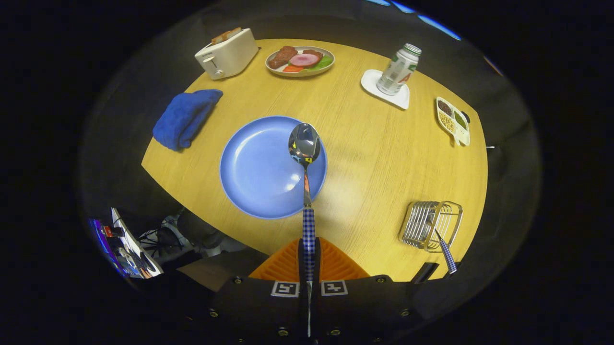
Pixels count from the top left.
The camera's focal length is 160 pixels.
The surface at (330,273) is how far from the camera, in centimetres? 8.2 centimeters
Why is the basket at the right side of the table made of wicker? The basket isn't wicker; it is made of metal wire.
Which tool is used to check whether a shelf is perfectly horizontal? A spirit level
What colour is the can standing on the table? The can is mostly white or silver.
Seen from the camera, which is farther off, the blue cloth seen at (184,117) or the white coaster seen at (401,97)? the white coaster
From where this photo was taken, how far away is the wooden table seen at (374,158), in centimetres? 30.0 centimeters
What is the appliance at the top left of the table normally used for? Toasting bread
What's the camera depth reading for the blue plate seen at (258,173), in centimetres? 29.1 centimeters
